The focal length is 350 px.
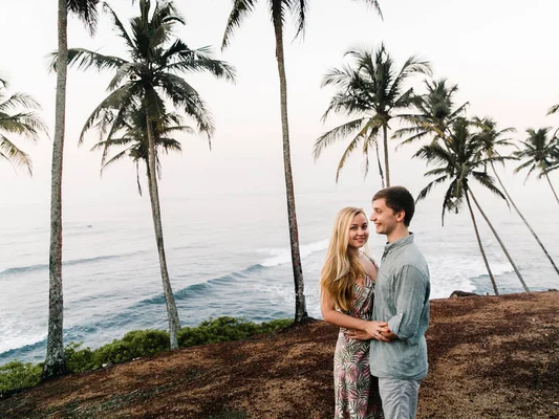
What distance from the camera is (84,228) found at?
6811 cm

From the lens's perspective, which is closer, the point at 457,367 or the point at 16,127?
the point at 457,367

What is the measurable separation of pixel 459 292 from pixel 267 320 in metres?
10.7

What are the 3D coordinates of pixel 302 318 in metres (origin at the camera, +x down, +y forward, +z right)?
(3.16, 10.18, 0.67)

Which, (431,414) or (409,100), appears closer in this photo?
(431,414)

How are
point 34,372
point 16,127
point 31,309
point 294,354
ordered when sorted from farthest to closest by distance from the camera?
1. point 31,309
2. point 16,127
3. point 34,372
4. point 294,354

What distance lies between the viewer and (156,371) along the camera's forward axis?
7.47 metres

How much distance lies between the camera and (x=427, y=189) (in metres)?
17.8

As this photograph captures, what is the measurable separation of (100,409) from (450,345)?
20.3 ft

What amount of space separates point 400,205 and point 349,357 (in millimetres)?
1213

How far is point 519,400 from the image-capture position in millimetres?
4450

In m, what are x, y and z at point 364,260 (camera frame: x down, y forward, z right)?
(0.39, 2.68, 0.65)

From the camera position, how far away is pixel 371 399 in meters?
2.71

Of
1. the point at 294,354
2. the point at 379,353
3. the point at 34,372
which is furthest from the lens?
the point at 34,372

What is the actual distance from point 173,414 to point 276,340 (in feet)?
13.2

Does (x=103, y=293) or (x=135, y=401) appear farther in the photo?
(x=103, y=293)

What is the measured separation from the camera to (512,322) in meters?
7.68

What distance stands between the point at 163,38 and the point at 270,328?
33.0 feet

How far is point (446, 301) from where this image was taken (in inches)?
406

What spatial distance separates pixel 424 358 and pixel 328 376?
390cm

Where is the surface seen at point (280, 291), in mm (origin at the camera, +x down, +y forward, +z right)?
(6064, 26050, 93)

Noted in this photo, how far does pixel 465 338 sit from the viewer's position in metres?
6.91

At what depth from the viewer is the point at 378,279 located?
7.76ft
